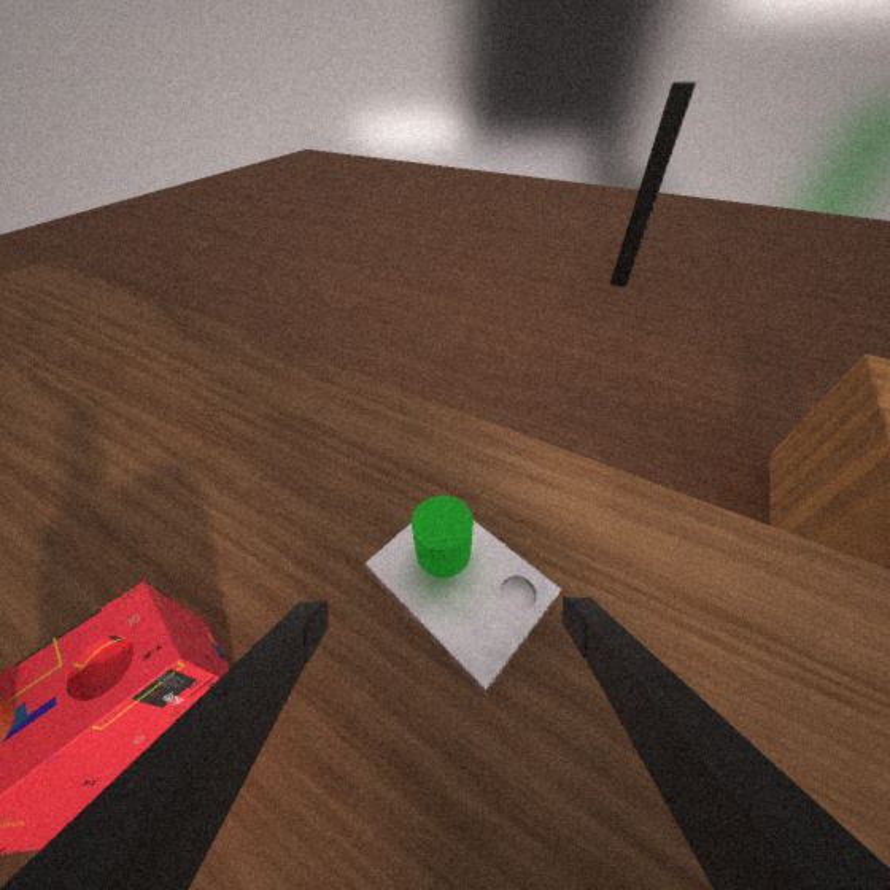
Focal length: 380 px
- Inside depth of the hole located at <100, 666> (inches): 0.2 in
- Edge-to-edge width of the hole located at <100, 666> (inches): 0.7 in
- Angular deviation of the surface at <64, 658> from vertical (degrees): 89°
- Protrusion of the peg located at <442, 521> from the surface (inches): 1.1 in
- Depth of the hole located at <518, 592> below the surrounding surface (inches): 0.2 in
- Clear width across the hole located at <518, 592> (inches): 0.6 in
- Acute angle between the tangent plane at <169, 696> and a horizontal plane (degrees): 90°
